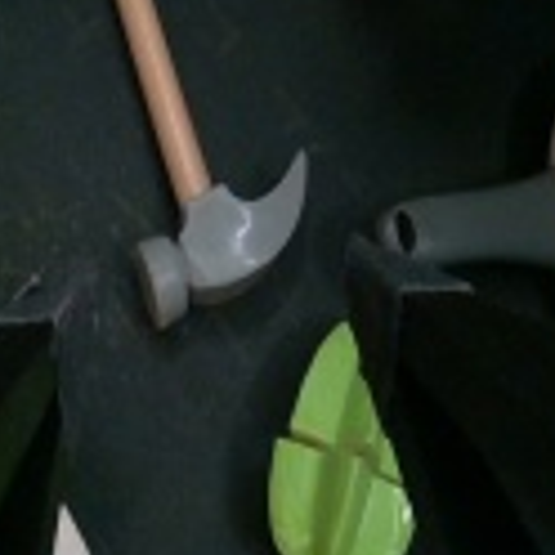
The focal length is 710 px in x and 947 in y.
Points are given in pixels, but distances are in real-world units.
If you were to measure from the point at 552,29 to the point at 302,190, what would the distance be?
15.6 centimetres

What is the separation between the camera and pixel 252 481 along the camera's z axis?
25.8cm

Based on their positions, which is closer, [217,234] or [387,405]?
[387,405]

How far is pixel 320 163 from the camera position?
29.3 cm

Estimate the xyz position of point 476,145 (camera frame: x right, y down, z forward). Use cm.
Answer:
(8.6, -4.3, 31.5)

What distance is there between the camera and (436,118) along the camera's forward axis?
31.3cm

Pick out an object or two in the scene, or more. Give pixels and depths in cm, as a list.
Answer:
- toy hammer (185, 123): 26.3 cm
- light green leaf-shaped toy (346, 463): 23.2 cm

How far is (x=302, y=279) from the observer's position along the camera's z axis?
0.917 ft

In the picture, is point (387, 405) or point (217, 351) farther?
point (217, 351)

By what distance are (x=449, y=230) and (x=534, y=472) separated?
0.19 metres

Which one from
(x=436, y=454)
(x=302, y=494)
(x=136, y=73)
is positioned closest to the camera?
(x=436, y=454)

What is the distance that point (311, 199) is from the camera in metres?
0.29

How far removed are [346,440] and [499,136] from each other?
14.1cm

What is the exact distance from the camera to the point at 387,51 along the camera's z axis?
0.31 metres

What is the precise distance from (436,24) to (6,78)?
0.19 meters

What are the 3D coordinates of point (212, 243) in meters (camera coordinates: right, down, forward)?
(-0.023, -0.009, 0.249)

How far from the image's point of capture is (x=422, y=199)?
30.2cm

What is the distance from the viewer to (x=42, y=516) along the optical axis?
112mm
